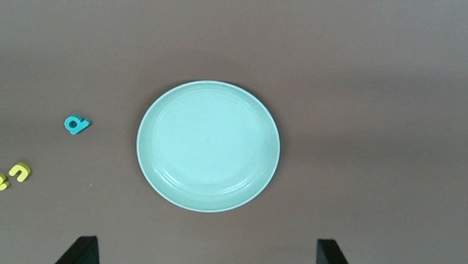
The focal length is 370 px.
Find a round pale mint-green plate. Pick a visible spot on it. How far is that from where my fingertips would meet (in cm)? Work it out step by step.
Where the fingertips would meet: pixel (211, 247), depth: about 16.4 cm
Round pale mint-green plate: pixel (208, 139), depth: about 53.2 cm
Ahead = object depth - fingertip depth = 53.2 - 16.4 = 36.8 cm
Right of the fingertips: about -2.7 cm
Down from the fingertips: about -2.2 cm
Straight-line distance = sqrt(ahead^2 + right^2 + down^2) = sqrt(36.8^2 + (-2.7)^2 + (-2.2)^2) = 37.0 cm
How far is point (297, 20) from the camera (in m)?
0.485
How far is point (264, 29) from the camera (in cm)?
48.8
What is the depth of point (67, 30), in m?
0.485
